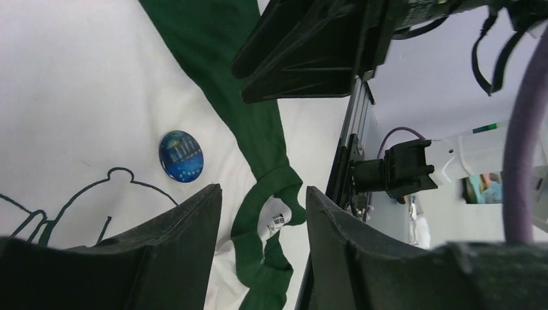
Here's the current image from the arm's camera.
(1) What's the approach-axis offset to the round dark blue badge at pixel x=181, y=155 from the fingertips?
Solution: around 0.065 m
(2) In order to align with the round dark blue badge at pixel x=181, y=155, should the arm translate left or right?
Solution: left
